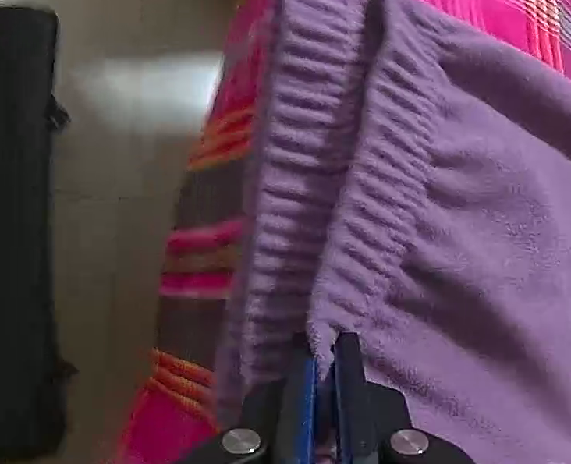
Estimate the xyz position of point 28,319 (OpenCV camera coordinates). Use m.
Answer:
(-0.222, 0.075, 0.368)

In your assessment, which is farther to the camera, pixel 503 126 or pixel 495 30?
pixel 495 30

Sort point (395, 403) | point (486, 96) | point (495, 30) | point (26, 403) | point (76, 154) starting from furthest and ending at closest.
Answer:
point (76, 154) → point (26, 403) → point (495, 30) → point (486, 96) → point (395, 403)

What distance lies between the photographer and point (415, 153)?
13.9 cm

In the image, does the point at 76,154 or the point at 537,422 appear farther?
the point at 76,154

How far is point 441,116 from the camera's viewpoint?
0.145m

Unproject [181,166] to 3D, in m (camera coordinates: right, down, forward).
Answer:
(-0.178, -0.110, 0.802)

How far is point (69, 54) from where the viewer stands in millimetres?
749

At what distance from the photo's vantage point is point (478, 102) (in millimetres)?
156

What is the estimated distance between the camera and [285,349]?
134 millimetres

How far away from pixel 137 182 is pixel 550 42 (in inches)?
26.97

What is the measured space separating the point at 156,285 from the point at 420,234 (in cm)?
68.6

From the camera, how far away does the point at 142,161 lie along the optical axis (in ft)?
2.558

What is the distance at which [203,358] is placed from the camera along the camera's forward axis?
221 mm

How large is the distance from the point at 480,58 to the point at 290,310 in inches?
4.23

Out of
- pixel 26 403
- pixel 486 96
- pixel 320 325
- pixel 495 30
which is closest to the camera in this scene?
pixel 320 325

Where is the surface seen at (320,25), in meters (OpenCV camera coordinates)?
(0.010, -0.062, 0.134)

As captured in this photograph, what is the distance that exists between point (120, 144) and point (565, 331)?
2.438 feet

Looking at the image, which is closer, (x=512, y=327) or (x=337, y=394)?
(x=337, y=394)

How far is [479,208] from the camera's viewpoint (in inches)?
5.90

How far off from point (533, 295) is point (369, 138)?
0.085 m

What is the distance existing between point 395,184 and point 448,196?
0.070 feet

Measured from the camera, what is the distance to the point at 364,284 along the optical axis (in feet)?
0.436
